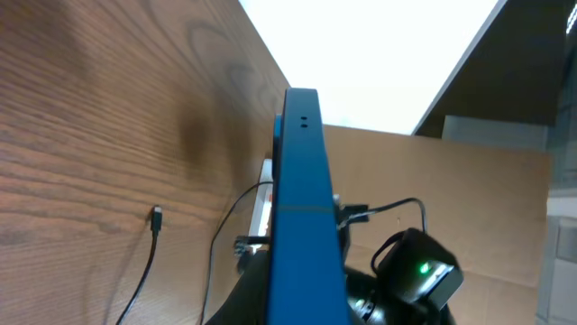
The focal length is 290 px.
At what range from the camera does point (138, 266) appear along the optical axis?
34.3cm

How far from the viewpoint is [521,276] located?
0.854 metres

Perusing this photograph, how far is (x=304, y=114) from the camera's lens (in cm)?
11.2

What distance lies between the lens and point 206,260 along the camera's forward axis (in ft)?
1.659

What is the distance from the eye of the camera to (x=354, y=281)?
0.324 meters

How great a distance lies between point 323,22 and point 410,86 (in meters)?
0.292

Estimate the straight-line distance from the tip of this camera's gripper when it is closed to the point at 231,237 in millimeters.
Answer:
518

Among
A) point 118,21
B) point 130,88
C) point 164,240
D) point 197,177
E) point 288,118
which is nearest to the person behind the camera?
point 288,118

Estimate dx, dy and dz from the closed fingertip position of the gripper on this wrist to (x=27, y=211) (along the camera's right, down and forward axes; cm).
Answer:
(-19.8, 0.3, 12.4)

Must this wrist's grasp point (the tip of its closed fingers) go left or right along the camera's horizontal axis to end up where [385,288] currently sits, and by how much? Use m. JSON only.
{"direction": "right", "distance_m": 0.103}

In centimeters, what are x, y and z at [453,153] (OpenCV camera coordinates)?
(53.0, -2.9, 94.8)

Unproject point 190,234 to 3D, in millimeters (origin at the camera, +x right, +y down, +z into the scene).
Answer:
(-152, 107, 441)

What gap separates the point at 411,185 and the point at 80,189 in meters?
0.927

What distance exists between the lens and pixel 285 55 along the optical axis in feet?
2.064

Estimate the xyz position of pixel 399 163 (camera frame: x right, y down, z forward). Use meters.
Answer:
(0.369, 0.003, 0.993)

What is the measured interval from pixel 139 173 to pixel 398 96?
2.031ft

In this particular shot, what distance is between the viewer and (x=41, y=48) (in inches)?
8.23

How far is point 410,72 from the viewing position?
0.604 m

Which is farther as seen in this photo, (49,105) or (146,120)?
(146,120)

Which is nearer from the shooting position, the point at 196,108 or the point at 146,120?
the point at 146,120

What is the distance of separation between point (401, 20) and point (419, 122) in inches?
20.02

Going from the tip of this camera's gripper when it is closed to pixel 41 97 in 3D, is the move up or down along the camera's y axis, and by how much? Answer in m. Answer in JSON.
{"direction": "up", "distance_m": 0.082}

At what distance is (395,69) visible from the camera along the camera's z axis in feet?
1.975

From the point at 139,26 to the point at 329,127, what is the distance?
85.2cm

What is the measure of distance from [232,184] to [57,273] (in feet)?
1.047

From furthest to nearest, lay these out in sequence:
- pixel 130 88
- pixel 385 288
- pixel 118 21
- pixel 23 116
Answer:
pixel 385 288, pixel 130 88, pixel 118 21, pixel 23 116

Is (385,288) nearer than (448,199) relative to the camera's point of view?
Yes
